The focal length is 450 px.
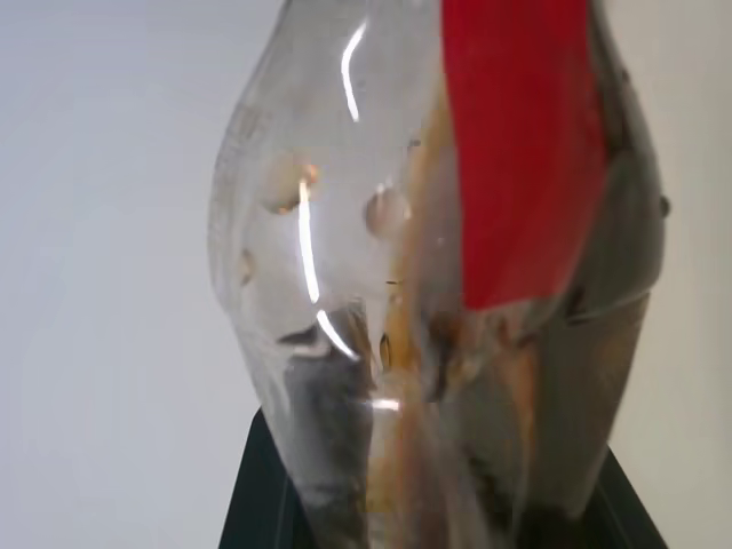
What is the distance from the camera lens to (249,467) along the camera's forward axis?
6.6cm
